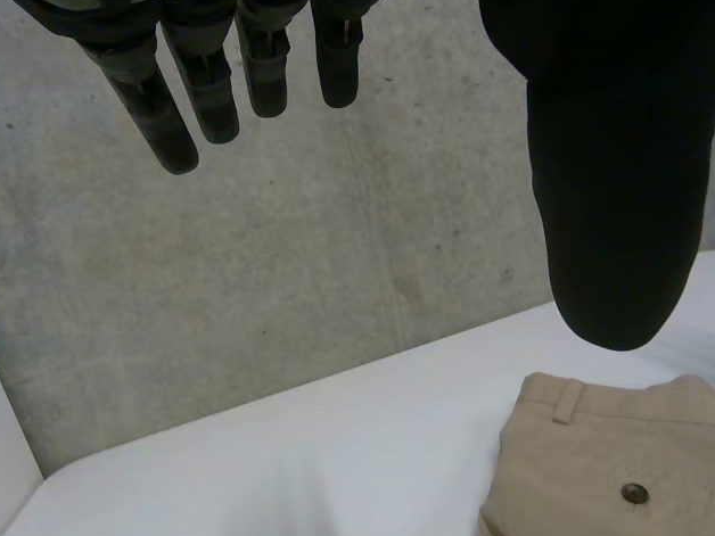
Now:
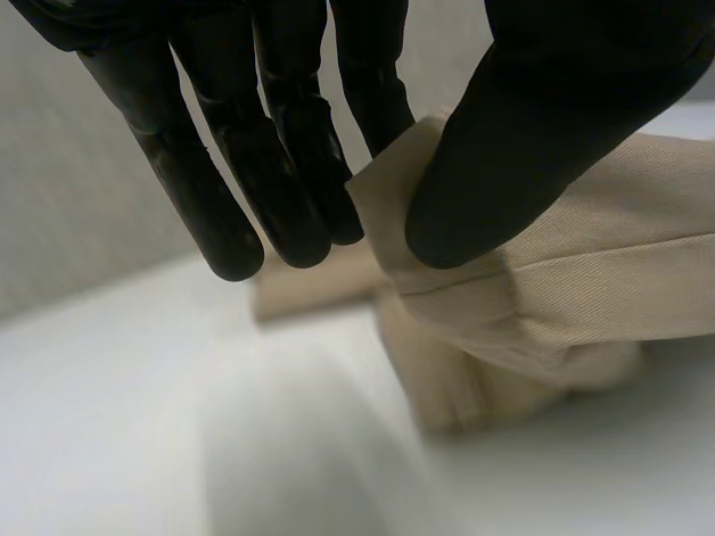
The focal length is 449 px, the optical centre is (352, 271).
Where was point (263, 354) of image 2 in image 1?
[384, 514]
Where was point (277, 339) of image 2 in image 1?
[395, 498]
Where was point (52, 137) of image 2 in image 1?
[193, 268]
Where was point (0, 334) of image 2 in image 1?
[124, 439]
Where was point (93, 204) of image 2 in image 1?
[217, 326]
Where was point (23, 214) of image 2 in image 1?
[159, 333]
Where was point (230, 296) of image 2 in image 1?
[340, 433]
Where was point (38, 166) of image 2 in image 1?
[177, 293]
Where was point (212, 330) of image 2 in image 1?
[327, 473]
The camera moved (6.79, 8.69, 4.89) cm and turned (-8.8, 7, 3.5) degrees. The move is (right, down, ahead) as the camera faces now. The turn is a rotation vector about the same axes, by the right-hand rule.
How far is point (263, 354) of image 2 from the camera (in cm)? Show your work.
In image 1: (384, 514)
Lens distortion: small
With the camera's turn undone = (384, 514) rotated by (8.8, -7, -3.5) degrees = (340, 430)
Parallax in x = 340 - 263 = 77 px
Pixels from centre = 340 - 352 = -12 px
Depth = (focal length × move right - pixels from centre × move ahead) / parallax = (449 × 6.79 - (-12) × 4.89) / 77 = (3048.71 - (-58.68)) / 77 = 3107.39 / 77 = 40.4 cm
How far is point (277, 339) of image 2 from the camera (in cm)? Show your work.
In image 1: (395, 498)
Lens distortion: small
With the camera's turn undone = (395, 498) rotated by (8.8, -7, -3.5) degrees = (350, 415)
Parallax in y = 415 - 339 = 76 px
Pixels from centre = 415 - 271 = 144 px
Depth = (focal length × move down - pixels from centre × move ahead) / parallax = (449 × 8.69 - 144 × 4.89) / 76 = (3901.81 - 704.16) / 76 = 3197.65 / 76 = 42.1 cm
